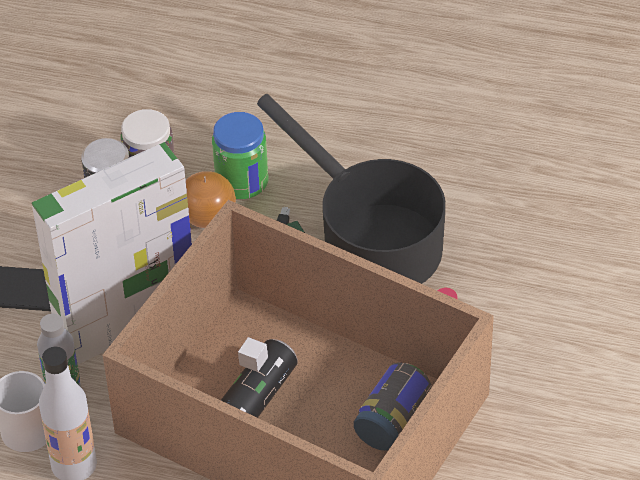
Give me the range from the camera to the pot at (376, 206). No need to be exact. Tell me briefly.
About 3.3 m from the camera.
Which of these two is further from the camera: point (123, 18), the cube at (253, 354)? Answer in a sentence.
That's point (123, 18).
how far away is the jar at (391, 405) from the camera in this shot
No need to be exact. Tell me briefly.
3.0 m or so.
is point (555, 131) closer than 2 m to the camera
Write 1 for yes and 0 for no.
0
